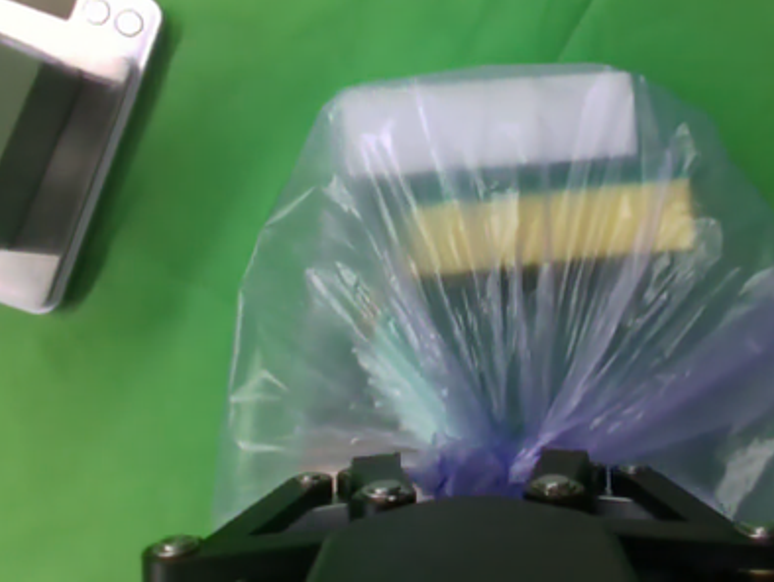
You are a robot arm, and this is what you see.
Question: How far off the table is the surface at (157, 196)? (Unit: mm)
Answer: 0

